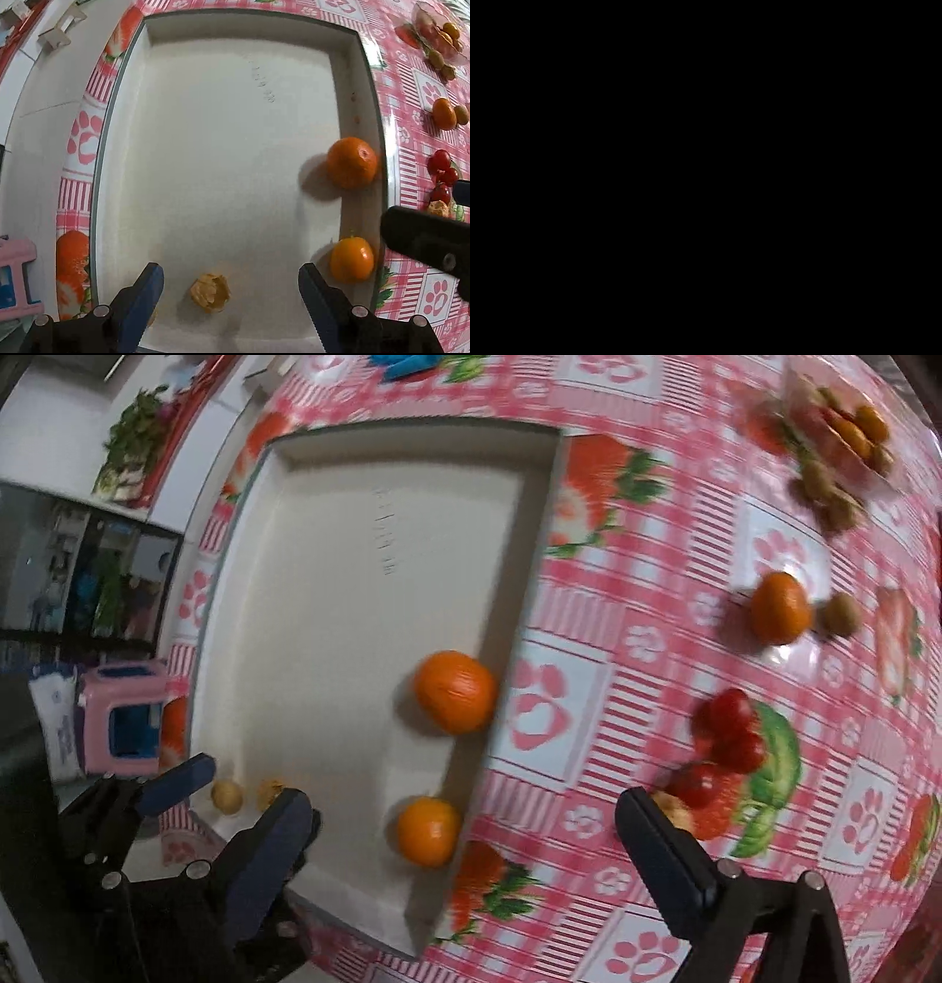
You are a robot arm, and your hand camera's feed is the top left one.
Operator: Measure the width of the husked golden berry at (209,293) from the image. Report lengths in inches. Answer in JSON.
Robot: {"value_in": 1.0}
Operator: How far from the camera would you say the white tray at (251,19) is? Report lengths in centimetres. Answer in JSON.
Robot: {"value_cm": 15.4}
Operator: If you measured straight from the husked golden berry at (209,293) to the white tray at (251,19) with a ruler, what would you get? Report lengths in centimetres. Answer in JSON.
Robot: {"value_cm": 23.4}
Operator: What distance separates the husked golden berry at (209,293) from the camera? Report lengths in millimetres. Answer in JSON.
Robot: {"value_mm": 143}
